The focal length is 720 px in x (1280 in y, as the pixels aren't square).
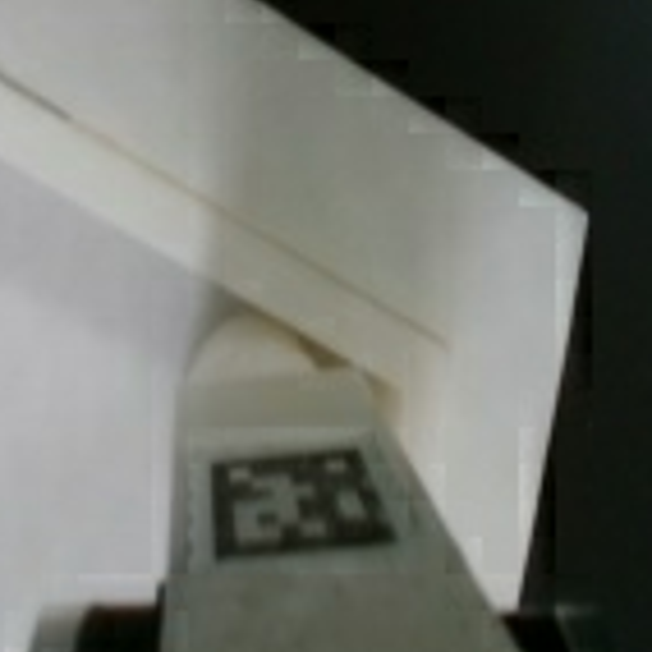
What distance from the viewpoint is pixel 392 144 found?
0.122 metres

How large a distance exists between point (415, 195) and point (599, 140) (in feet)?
0.182

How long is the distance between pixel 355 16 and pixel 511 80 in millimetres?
34

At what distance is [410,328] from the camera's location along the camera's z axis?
125 mm

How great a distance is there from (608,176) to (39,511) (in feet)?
0.406

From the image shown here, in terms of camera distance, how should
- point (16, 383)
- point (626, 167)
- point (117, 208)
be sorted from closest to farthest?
1. point (117, 208)
2. point (16, 383)
3. point (626, 167)

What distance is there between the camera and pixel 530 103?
0.154m

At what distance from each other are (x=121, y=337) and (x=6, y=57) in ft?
0.135

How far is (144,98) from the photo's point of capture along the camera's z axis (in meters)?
0.114

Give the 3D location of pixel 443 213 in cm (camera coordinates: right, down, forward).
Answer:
(2.0, -1.1, 12.5)

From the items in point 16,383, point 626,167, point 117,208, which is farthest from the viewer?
point 626,167

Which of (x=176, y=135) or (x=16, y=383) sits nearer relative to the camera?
(x=176, y=135)

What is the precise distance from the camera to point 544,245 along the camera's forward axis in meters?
0.129

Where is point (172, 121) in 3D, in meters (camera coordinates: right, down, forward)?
(-0.025, -0.019, 0.115)

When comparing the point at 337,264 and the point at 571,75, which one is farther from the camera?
the point at 571,75

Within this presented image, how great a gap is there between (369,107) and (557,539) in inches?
2.98

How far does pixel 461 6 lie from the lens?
0.150m

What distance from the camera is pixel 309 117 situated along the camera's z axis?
0.119 m

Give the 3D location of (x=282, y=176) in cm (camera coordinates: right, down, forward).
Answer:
(-0.7, -1.4, 11.9)

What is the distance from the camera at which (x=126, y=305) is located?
0.461 ft

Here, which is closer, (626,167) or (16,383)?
(16,383)

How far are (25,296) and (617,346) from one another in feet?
0.405

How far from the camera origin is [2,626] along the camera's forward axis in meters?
0.141
